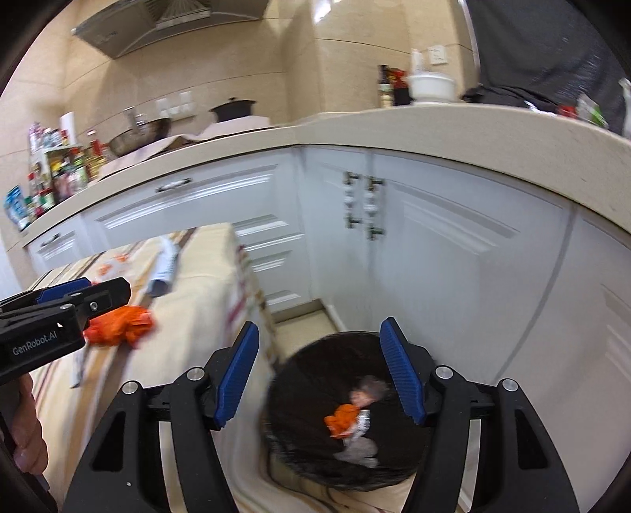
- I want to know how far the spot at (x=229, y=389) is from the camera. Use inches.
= 3
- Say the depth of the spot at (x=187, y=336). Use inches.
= 8
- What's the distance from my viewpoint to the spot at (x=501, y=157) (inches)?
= 6
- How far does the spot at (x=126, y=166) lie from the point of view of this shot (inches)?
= 23
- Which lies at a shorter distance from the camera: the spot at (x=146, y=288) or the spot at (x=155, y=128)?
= spot at (x=146, y=288)
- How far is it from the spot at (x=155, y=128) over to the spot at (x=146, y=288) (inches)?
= 31
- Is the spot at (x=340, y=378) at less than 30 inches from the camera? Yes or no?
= Yes
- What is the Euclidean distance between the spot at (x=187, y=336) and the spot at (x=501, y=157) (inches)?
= 13
